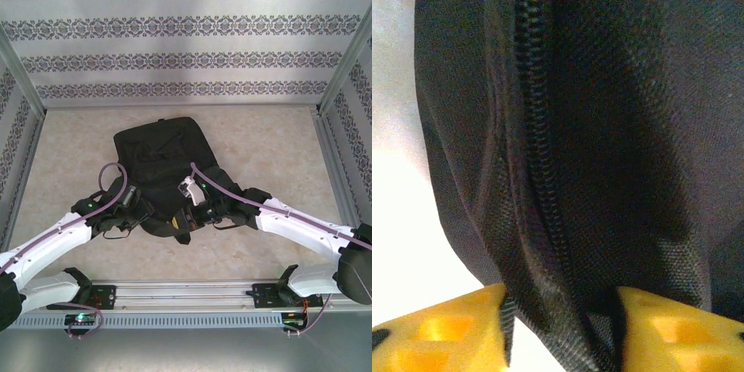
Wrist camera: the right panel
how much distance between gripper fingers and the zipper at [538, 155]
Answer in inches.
2 inches, roughly.
